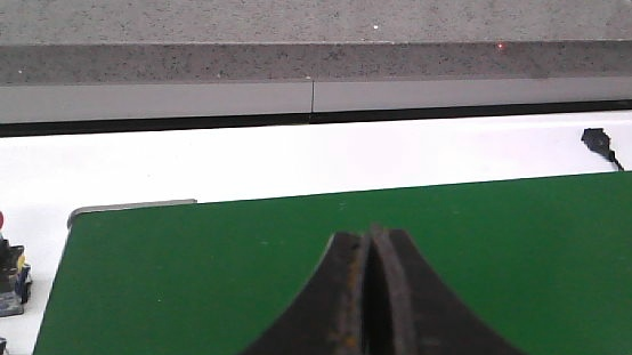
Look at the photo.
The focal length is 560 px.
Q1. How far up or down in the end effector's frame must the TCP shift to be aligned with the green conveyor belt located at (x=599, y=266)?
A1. down by 134 millimeters

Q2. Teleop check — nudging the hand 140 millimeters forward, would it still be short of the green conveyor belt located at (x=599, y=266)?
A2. yes

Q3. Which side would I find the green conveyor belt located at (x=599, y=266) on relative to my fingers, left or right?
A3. right

